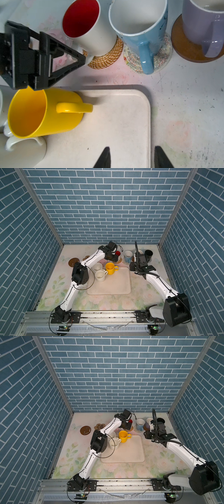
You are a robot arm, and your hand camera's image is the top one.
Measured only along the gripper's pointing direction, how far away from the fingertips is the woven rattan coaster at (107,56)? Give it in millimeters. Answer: 224 mm
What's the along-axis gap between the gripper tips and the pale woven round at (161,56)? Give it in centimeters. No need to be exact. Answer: 19 cm
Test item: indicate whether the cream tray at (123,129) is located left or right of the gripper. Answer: Left
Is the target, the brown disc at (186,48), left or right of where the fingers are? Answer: Right
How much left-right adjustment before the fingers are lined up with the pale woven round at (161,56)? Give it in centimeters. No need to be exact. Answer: Right: 6 cm
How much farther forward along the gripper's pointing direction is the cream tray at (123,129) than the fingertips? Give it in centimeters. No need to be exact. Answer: 12 cm
